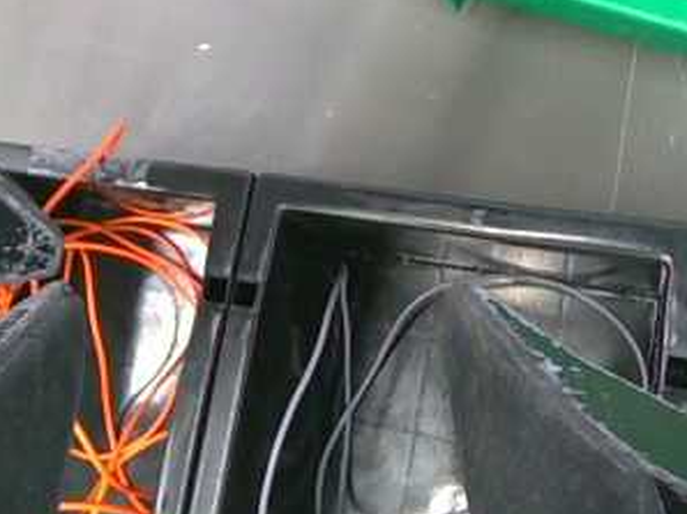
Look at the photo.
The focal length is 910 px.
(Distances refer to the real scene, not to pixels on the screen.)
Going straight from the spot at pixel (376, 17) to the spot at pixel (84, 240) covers 0.137m.
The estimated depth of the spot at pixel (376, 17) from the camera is 0.337m.
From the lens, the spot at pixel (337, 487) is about 0.310m away.
